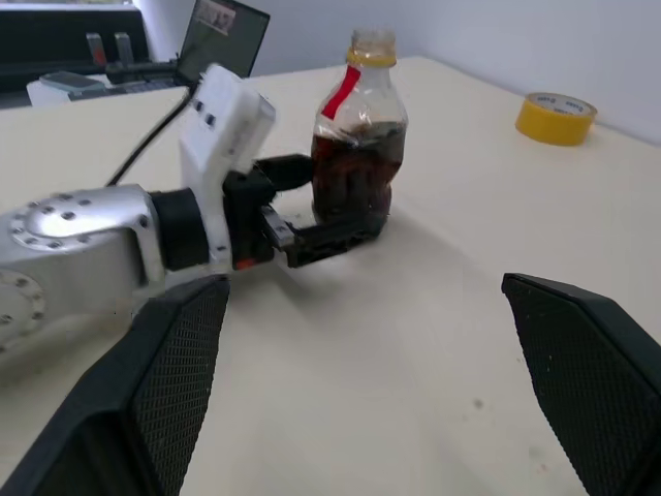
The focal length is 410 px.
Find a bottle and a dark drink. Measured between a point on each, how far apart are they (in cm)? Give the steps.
Bottle: at (362, 123), depth: about 25.2 cm
Dark drink: at (356, 167), depth: about 26.4 cm
Difference across the image: about 2.5 cm
Depth difference = 26.4 - 25.2 = 1.2 cm
Distance = sqrt(difference across the image^2 + depth difference^2) = sqrt(2.5^2 + 1.2^2) = 2.8 cm
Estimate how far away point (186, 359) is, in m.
0.07
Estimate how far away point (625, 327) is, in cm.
6.9
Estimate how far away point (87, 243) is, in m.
0.19
